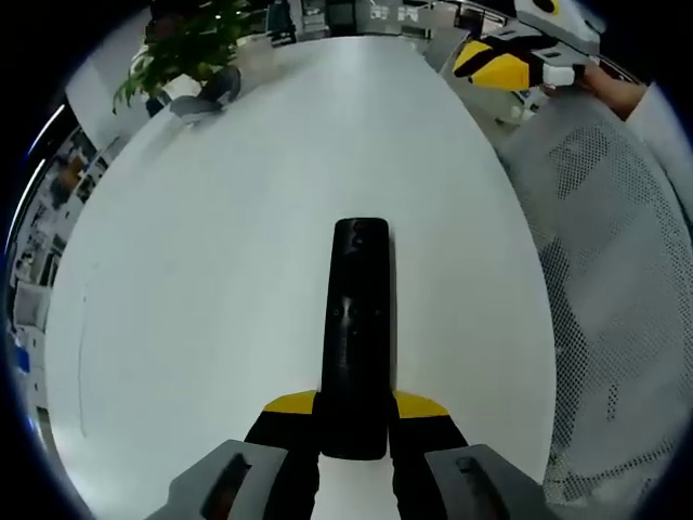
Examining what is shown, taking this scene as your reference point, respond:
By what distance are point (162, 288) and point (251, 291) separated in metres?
0.106

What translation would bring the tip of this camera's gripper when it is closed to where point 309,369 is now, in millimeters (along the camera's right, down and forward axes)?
(-28, 4, 6)

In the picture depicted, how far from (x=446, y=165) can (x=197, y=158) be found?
324mm

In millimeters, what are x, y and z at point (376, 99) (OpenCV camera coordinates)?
(26, -267, 260)

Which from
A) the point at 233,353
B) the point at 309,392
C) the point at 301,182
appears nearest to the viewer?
the point at 309,392

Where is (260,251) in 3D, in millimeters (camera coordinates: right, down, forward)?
(-76, -22, 164)

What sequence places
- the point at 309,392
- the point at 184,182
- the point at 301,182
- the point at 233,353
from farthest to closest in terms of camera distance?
1. the point at 184,182
2. the point at 301,182
3. the point at 233,353
4. the point at 309,392

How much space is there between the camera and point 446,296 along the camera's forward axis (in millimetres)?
145

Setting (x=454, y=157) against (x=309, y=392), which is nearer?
(x=309, y=392)

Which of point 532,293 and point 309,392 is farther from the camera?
point 532,293

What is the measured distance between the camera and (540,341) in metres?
0.127

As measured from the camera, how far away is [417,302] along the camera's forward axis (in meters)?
0.144

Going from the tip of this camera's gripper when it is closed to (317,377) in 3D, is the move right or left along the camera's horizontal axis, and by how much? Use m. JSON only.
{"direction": "left", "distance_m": 0.022}

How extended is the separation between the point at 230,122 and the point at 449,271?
0.391 meters

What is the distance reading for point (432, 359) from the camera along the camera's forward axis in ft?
0.426

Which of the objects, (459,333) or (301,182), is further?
(301,182)

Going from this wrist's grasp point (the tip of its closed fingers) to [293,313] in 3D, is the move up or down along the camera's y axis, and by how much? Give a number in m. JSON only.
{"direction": "up", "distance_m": 0.029}

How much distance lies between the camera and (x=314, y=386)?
12.7cm

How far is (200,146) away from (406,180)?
315mm

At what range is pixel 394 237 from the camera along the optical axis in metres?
0.163

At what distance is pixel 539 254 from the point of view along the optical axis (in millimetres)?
155

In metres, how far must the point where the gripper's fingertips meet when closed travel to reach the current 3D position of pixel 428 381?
0.046

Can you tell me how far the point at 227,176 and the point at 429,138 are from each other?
0.229 m

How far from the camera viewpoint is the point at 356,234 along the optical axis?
0.138 meters

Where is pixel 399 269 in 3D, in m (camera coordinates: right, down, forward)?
(0.027, -0.007, 0.154)

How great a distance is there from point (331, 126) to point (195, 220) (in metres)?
0.187

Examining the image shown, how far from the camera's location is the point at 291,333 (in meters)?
0.139
